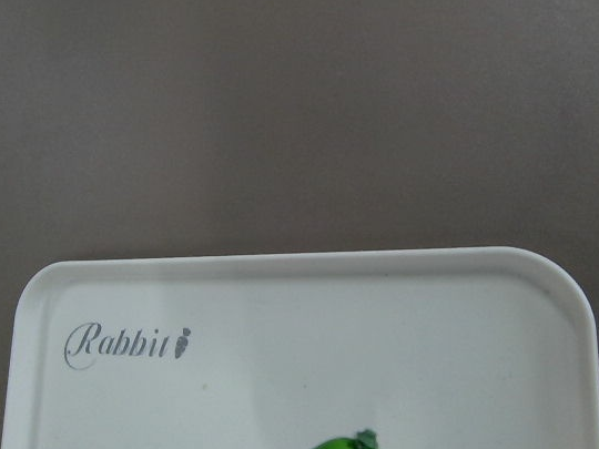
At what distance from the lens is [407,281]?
0.24 m

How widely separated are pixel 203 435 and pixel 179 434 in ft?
0.05

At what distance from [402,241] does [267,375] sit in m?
0.10

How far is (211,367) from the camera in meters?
0.27

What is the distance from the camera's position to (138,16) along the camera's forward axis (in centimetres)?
33.5

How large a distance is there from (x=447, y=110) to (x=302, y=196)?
83mm

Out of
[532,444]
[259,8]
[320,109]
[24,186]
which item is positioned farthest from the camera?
[24,186]

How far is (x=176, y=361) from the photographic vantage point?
10.89 inches

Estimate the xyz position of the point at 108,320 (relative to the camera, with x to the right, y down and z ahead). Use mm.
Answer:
(-112, 57, 298)

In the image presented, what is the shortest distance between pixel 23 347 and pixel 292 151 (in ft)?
0.66

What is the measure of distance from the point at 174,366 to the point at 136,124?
5.87 inches

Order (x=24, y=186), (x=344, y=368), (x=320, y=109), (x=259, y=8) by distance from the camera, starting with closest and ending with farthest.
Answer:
(x=344, y=368), (x=320, y=109), (x=259, y=8), (x=24, y=186)

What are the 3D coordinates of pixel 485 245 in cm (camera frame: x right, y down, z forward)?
(8.4, 1.0, 23.3)

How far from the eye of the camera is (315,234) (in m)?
0.26

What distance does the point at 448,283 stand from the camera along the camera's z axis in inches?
9.22

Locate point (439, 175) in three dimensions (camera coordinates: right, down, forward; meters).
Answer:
(0.067, -0.023, 0.246)

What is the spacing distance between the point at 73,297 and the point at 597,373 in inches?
10.94

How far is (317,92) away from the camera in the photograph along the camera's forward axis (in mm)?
278

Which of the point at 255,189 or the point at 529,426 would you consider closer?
the point at 529,426

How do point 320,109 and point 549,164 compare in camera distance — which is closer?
point 549,164

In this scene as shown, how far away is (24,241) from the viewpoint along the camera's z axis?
0.34 m

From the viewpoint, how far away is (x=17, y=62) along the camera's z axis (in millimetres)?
369

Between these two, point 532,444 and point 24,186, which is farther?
point 24,186
